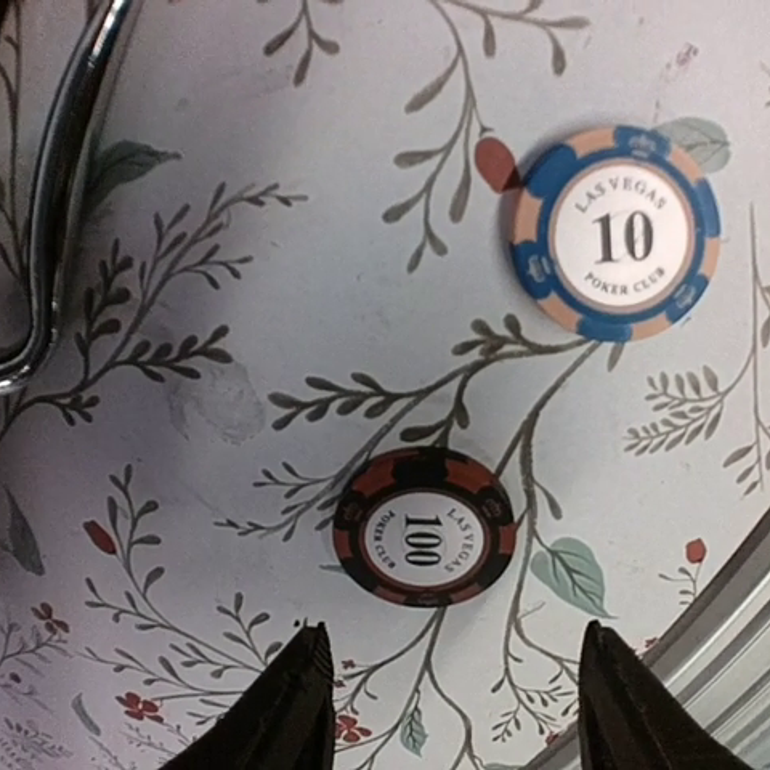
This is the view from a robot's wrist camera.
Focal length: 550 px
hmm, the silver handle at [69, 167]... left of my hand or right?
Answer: Left.
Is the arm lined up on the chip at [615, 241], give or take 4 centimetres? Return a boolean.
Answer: False
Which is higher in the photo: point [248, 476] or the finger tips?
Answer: In the photo, point [248, 476] appears higher than the finger tips.
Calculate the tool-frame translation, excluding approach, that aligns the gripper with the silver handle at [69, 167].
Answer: You'd move 7.4 centimetres to the left and 8.8 centimetres up.
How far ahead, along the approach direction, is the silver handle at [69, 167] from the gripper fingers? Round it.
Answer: 1 inch.
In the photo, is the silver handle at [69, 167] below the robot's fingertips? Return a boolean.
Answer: False.
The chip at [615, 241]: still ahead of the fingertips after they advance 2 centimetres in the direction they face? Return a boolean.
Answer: True
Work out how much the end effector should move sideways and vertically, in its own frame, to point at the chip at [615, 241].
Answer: In the gripper's own frame, pointing the fingers straight at the chip at [615, 241] calls for a shift of 2.8 centimetres to the right and 6.9 centimetres up.
